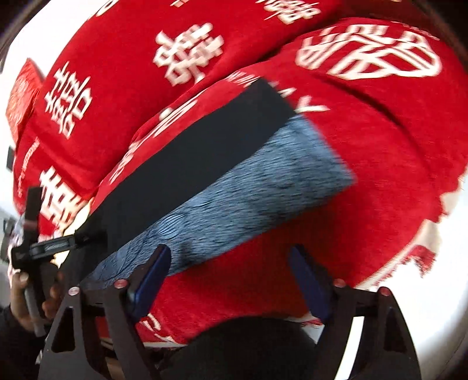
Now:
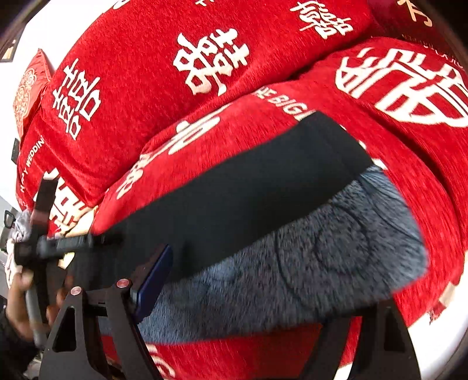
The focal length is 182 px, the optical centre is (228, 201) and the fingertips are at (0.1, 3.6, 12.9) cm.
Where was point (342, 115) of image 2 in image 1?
[292, 82]
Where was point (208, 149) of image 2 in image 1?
[184, 124]
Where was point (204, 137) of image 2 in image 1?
[182, 117]
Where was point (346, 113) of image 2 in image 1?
[296, 80]
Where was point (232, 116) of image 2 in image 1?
[205, 97]
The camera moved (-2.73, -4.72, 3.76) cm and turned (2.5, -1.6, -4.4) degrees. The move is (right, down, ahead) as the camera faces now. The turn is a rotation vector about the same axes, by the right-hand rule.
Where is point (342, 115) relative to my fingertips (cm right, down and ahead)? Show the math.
Match in image 1: (292, 82)
Lens distortion: too large to triangulate
Depth by eye ~ 16.6 cm
Right of the camera ~ 13.5 cm
Down from the camera ~ -10.1 cm
From the fingertips = (right, down, depth) - fingertips = (13.5, -10.1, 16.6) - (0.1, 3.6, 12.9) = (13.4, -13.7, 3.7) cm
Between the fingers? no
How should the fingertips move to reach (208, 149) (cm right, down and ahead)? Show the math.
Match in image 1: (184, 124)
Lens distortion: too large to triangulate
Depth by eye ~ 25.0 cm
Right of the camera ~ -2.9 cm
Down from the camera ~ -7.4 cm
From the fingertips = (right, down, depth) - fingertips = (-2.9, -7.4, 25.0) - (0.1, 3.6, 12.9) = (-3.0, -11.0, 12.1) cm
Between the fingers? no
